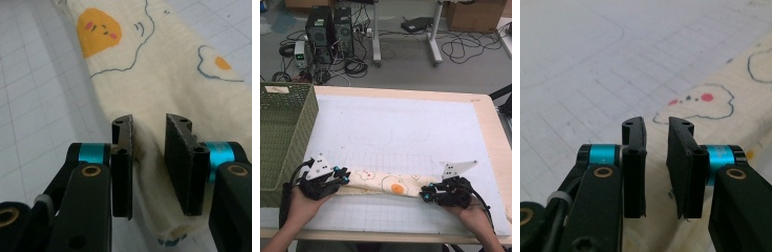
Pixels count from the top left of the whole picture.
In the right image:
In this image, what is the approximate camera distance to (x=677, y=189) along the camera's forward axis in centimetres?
8.6

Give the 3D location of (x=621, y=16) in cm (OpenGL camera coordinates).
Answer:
(-3.2, 14.0, -28.8)

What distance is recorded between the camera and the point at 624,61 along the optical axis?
0.23 meters

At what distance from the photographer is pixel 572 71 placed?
0.21m

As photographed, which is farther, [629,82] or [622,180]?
[629,82]

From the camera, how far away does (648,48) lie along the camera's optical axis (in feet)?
0.80

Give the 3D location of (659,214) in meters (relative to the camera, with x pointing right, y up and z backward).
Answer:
(0.005, -0.034, -0.087)

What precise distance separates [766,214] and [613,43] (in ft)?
0.76

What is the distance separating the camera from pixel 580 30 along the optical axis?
26.3cm

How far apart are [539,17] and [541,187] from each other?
237 mm

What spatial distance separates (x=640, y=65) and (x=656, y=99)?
4.9 cm

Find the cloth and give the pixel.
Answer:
(726, 99)

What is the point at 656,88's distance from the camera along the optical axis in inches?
8.05

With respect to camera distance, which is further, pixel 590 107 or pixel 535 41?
pixel 535 41

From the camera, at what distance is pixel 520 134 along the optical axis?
167 millimetres

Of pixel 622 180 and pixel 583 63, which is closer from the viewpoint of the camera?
pixel 622 180

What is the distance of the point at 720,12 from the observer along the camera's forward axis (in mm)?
301
